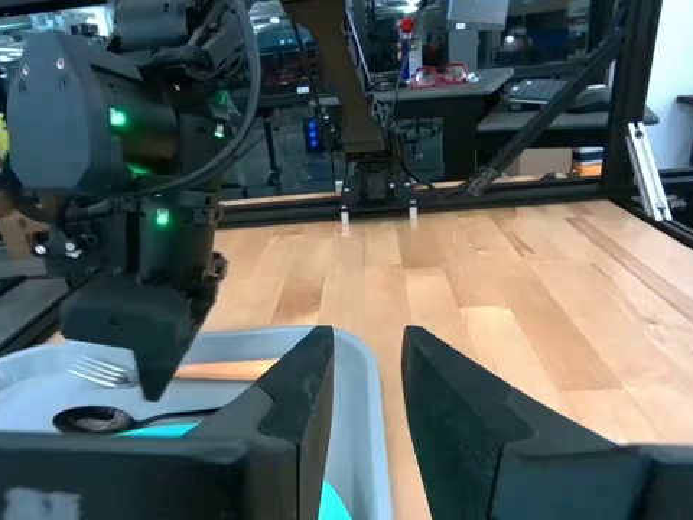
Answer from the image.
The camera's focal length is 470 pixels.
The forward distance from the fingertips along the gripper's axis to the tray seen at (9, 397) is 248 mm.
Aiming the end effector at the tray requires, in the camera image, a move down.
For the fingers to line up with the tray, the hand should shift 290 mm left.
